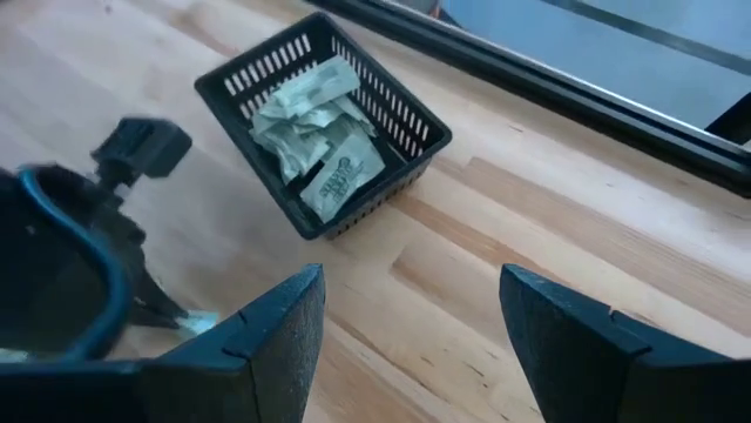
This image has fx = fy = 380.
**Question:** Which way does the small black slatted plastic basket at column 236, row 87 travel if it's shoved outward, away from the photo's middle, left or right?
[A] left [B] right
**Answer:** A

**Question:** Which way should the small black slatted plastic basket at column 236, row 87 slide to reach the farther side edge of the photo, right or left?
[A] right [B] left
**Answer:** A

